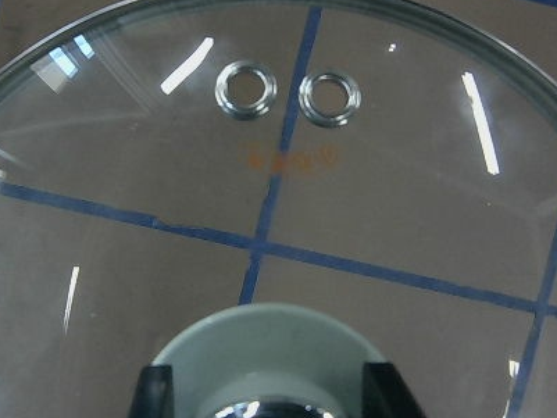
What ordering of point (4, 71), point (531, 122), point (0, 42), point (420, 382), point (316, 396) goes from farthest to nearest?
1. point (420, 382)
2. point (0, 42)
3. point (531, 122)
4. point (4, 71)
5. point (316, 396)

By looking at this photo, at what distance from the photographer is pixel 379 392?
0.480 ft

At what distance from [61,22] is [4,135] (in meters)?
0.291

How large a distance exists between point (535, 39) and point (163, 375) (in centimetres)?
45.5

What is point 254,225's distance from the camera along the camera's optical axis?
1.576 ft

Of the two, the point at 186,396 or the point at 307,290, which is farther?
the point at 307,290

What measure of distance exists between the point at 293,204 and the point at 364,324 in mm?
106

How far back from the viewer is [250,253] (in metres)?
0.492

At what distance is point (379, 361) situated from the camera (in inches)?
6.25

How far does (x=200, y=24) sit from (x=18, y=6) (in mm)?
315

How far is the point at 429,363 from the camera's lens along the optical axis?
49.2cm

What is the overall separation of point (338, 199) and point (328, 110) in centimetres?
22.4

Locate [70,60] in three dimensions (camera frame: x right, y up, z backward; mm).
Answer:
(-65, 46, -194)

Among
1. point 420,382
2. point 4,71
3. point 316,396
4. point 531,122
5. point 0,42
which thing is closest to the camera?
point 316,396

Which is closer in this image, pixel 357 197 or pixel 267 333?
pixel 267 333

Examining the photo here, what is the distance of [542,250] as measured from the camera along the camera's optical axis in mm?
475

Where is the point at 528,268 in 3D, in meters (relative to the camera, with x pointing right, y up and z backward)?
(0.177, -0.042, -0.478)

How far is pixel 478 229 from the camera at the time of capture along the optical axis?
485mm

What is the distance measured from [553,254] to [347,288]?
148 mm

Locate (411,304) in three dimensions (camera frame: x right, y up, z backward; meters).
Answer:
(0.099, -0.071, -0.498)

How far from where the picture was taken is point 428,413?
482 mm

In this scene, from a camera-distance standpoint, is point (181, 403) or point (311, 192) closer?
point (181, 403)

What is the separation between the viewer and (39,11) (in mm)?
455
